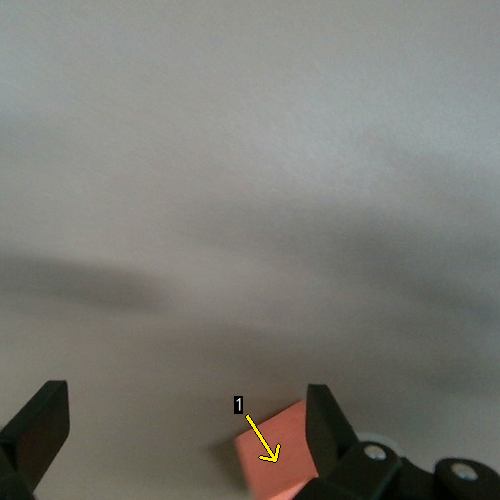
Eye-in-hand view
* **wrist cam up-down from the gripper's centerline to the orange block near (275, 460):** down: 0.081 m
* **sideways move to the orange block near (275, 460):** right: 0.051 m
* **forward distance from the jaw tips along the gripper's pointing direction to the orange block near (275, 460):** 0.092 m
